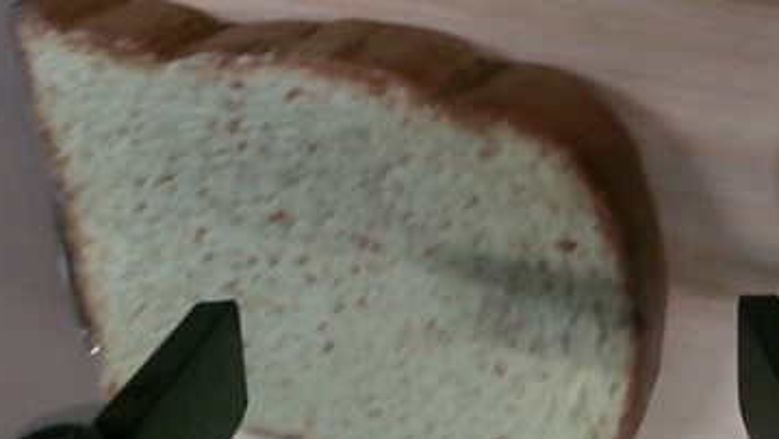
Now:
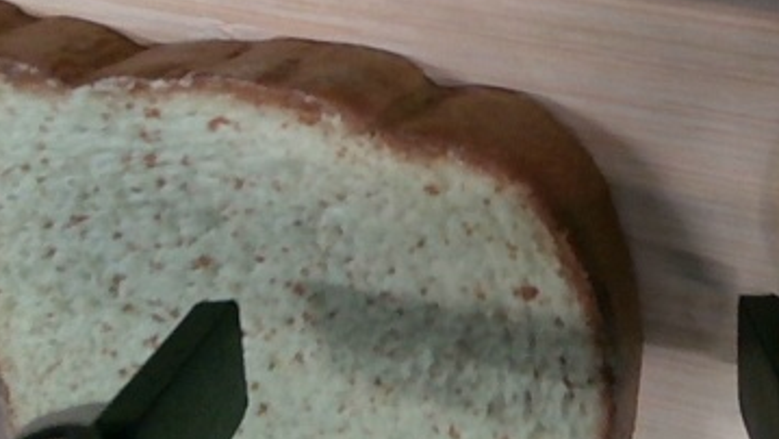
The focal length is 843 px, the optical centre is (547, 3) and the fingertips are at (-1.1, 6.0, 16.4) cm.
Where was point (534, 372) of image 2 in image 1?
[571, 316]
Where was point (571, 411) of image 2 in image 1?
[604, 351]
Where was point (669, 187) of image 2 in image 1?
[692, 155]
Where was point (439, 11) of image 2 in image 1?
out of view
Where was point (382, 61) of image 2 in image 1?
[440, 41]
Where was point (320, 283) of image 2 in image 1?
[382, 236]
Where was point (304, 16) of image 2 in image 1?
[369, 0]
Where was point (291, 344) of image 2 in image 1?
[356, 289]
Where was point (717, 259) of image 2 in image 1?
[734, 219]
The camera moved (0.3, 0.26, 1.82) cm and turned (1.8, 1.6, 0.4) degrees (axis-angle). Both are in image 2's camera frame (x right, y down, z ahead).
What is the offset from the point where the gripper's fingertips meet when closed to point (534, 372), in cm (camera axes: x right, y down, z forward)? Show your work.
Match in image 1: (571, 316)
Lens distortion: small
Corrected for the turn = (571, 316) rotated by (-1.8, -1.6, -0.4) degrees = (550, 346)
Shift in y = 346 - 372 = -26 px
Pixels from centre = 346 - 3 = 343 px
Depth = (focal length · move down - pixels from centre · move ahead) / shift = (843 · 0.26 - 343 · 1.82) / (-26) = (219.18 - 624.26) / (-26) = -405.08 / (-26) = 15.6 cm
Right of the camera = (x - centre x) · depth / focal length = (534 - 547) · 15.6 / 843 = -0.2 cm
Down from the camera = (y - centre y) · depth / focal length = (372 - 3) · 15.6 / 843 = 6.8 cm
From the fingertips = (right, down, depth) - fingertips = (-0.2, 6.8, 15.6) - (-1.1, 6.0, 16.4) = (0.9, 0.8, -0.8) cm
Would closing now pinch that exact spot? yes
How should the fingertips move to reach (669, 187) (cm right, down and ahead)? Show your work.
Match in image 1: (692, 155)
Lens distortion: small
Corrected for the turn = (692, 155) rotated by (-1.8, -1.6, -0.4) degrees = (670, 181)
Shift in y = 181 - 187 = -6 px, too small to triangulate
Estimated depth ≈ 14.8 cm
Right of the camera = (x - centre x) · depth / focal length = (669 - 547) · 14.8 / 843 = 2.1 cm
Down from the camera = (y - centre y) · depth / focal length = (187 - 3) · 14.8 / 843 = 3.2 cm
From the fingertips = (right, down, depth) - fingertips = (2.1, 3.2, 14.8) - (-1.1, 6.0, 16.4) = (3.2, -2.8, -1.6) cm
Would closing now pinch that exact spot? no
